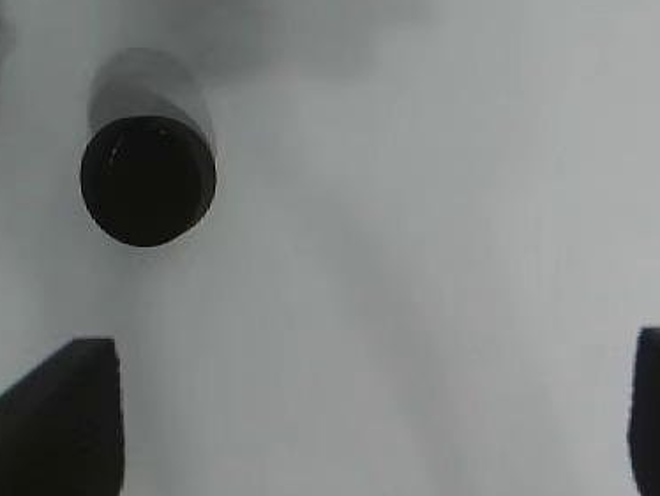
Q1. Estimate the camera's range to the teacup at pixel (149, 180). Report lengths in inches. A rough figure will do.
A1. Approximately 14 in

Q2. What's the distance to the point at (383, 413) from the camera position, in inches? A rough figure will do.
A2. Approximately 15 in

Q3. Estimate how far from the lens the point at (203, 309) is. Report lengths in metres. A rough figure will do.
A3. Approximately 0.38 m

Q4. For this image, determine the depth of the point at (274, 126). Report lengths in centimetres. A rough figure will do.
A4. Approximately 35 cm

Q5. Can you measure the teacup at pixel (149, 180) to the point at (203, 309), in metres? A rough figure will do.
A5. Approximately 0.06 m

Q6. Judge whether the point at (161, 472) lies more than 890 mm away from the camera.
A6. No

